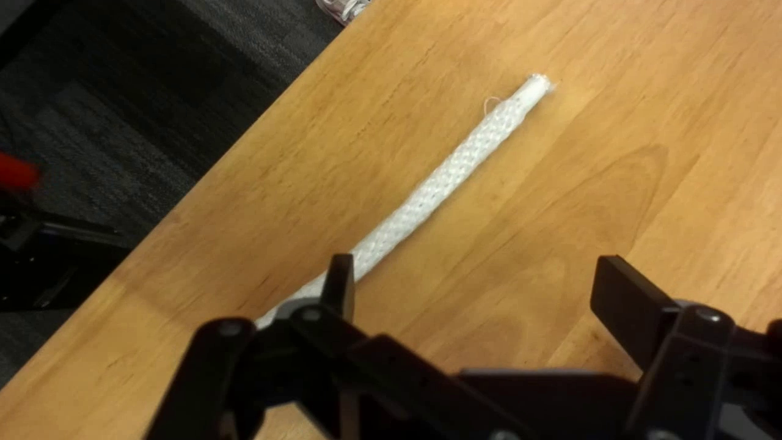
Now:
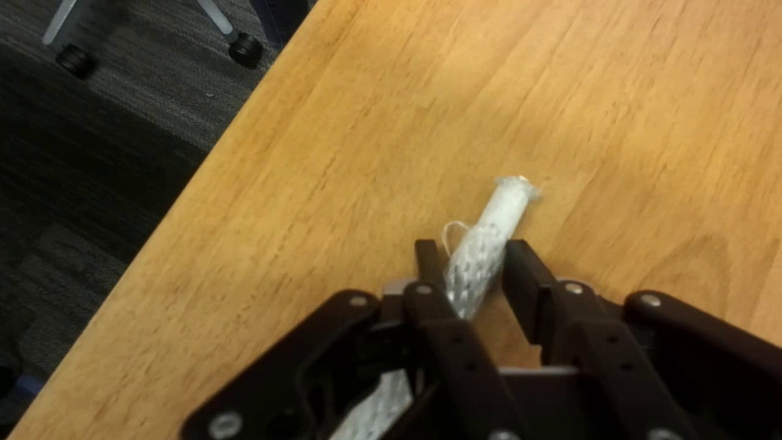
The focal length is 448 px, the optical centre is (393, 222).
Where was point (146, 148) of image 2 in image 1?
[173, 27]
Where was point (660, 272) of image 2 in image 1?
[625, 160]
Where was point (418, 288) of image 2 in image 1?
on the gripper
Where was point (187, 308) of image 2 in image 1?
[323, 124]
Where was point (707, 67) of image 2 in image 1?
[688, 38]
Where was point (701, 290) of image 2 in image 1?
[645, 176]
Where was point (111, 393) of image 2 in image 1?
[269, 166]
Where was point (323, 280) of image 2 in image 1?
[416, 122]
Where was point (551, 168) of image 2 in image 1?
[573, 82]
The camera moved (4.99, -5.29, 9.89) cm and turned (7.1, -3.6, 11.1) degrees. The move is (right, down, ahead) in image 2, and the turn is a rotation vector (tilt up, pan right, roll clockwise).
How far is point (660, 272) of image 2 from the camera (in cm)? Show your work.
Match in image 1: (625, 160)
Lens distortion: small
Without the rotation = (625, 160) rotated by (-7.1, 3.6, -11.1) degrees = (646, 168)
Shift in y = 168 - 272 = -104 px
Pixels from centre = 168 - 222 = -54 px
Depth = (focal length * move down - pixels from centre * move ahead) / shift = (448 * (-5.29) - (-54) * 9.89) / (-104) = (-2369.92 - (-534.06)) / (-104) = -1835.86 / (-104) = 17.7 cm
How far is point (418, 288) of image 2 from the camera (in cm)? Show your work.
Match in image 1: it moves with the camera, so can't triangulate
Depth: about 12.6 cm
